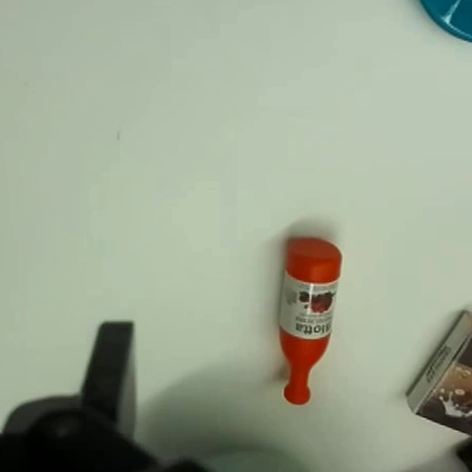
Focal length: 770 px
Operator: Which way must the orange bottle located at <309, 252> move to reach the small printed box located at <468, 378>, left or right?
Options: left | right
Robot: right
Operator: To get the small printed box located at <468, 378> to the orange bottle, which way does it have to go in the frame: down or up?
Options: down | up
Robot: up
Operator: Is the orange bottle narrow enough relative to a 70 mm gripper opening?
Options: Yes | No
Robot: Yes
